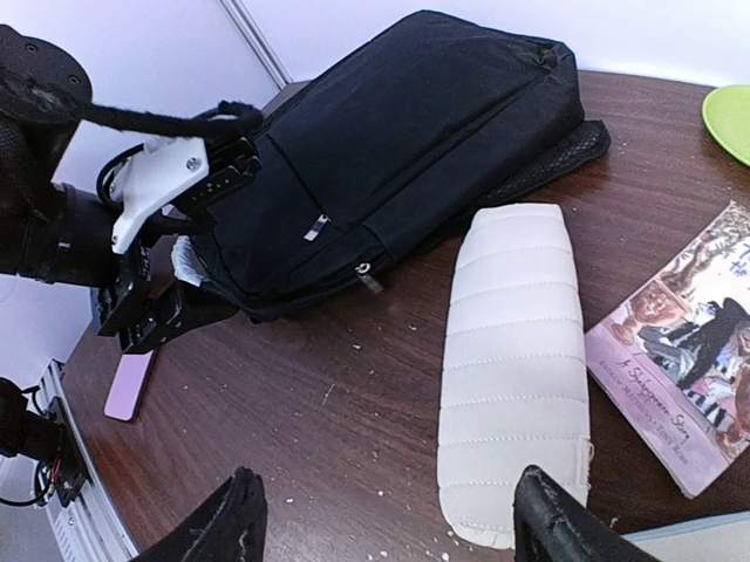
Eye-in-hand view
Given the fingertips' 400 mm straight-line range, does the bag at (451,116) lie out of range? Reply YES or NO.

NO

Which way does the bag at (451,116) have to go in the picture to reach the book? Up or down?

Down

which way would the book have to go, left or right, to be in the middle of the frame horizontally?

Left

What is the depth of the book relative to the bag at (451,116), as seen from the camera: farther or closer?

Closer

